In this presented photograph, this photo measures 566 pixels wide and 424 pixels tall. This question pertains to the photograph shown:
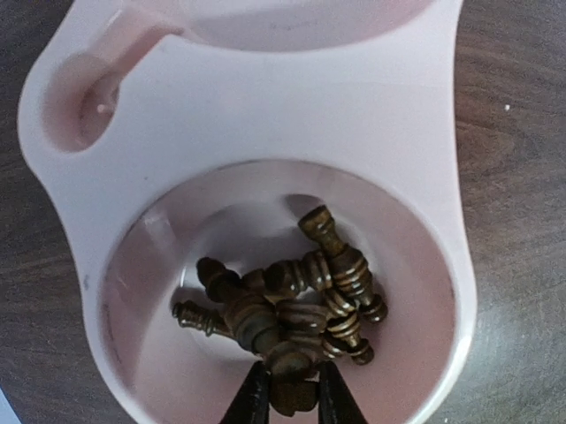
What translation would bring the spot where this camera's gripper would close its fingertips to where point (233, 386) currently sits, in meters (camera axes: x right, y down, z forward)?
(-0.030, 0.029, 0.037)

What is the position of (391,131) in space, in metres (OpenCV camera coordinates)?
(0.027, -0.024, 0.074)

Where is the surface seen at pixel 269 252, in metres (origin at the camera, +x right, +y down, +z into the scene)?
(-0.009, 0.013, 0.124)

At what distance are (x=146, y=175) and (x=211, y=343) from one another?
3.58 inches

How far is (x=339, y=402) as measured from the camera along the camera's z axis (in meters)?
0.067

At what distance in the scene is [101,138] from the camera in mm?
72

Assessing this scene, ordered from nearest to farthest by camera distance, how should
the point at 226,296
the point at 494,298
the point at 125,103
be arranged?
1. the point at 125,103
2. the point at 226,296
3. the point at 494,298

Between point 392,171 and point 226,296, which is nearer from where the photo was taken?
point 392,171

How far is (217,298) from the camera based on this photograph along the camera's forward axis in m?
0.114

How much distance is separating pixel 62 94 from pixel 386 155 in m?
0.102

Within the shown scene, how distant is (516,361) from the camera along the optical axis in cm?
14.8

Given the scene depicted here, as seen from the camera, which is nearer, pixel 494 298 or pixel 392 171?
pixel 392 171

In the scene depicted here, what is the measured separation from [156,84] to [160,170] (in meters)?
0.024

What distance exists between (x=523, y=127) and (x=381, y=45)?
0.381 feet

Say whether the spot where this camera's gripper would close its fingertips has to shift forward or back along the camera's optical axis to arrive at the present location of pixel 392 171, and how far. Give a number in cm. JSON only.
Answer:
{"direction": "back", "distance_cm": 1.7}

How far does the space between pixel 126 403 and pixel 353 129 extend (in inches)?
4.83

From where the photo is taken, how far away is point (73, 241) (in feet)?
0.250

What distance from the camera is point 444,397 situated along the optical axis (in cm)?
8.9

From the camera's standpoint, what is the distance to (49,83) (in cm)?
6.7

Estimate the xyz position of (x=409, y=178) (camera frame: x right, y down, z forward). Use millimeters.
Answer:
(32, -11, 76)

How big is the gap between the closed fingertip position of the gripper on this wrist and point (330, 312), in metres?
0.032

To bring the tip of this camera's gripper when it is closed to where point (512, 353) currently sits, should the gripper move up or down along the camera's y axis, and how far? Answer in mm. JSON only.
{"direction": "down", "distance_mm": 36}

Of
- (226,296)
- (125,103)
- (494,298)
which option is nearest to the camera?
(125,103)

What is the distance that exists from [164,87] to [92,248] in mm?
52

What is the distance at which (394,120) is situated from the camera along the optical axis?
73 millimetres

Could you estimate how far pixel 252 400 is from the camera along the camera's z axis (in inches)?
2.68
